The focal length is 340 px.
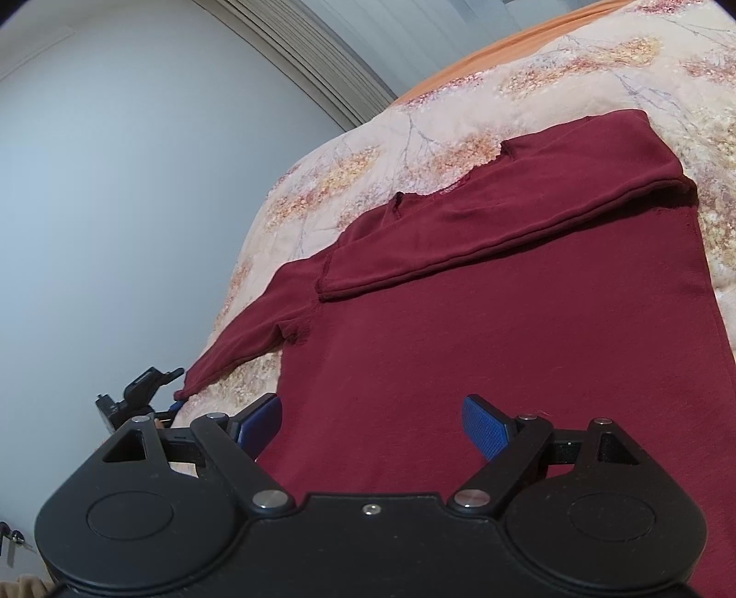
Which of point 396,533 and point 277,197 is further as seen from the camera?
point 277,197

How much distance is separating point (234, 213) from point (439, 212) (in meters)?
1.589

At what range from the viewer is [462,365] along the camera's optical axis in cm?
22.7

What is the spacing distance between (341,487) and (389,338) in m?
0.131

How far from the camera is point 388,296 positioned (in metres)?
0.332

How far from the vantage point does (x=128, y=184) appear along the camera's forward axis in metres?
1.228

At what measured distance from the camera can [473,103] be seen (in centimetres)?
44.5

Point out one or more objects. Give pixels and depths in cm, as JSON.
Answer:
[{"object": "floral bedspread", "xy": [368, 152], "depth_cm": 58.9}]

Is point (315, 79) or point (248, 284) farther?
point (315, 79)

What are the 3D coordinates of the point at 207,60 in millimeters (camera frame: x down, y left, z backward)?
(-1738, 1111, -1632)

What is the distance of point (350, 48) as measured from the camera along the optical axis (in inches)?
76.73

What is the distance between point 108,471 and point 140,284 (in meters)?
1.523

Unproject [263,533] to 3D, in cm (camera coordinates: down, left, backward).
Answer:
(3.4, 1.7, -4.5)

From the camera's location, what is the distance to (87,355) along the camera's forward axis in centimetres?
100.6

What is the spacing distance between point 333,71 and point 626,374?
9.031 feet

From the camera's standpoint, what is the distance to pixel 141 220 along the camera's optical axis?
126.7 centimetres

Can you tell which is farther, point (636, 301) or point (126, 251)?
point (126, 251)

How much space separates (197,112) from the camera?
1.554 meters
